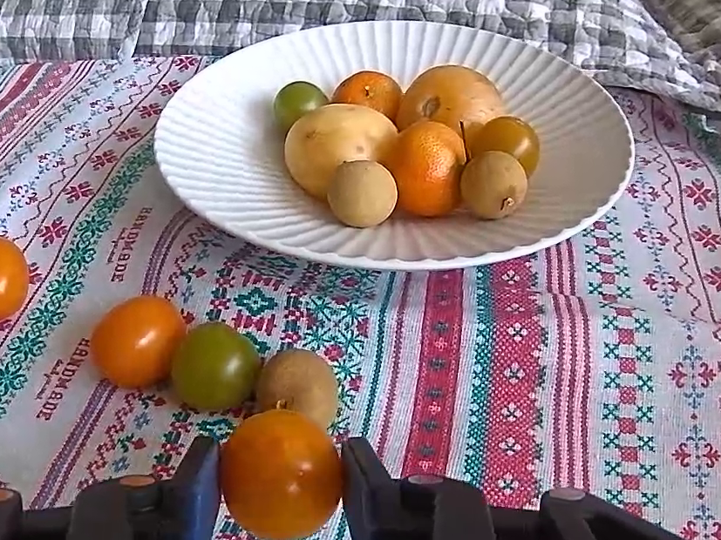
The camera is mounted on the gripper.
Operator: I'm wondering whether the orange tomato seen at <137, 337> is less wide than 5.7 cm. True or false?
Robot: true
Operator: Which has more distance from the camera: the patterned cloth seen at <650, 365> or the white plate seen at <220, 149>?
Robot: The white plate, it's more distant.
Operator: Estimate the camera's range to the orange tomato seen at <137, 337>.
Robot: Somewhere near 22.1 cm.
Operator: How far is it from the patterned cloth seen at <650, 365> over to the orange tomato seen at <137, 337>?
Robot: approx 18.1 cm
